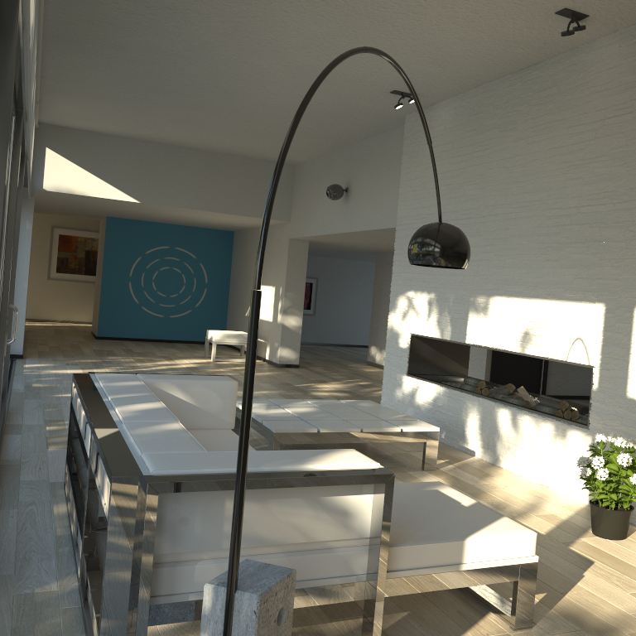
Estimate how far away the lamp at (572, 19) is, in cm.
456.3
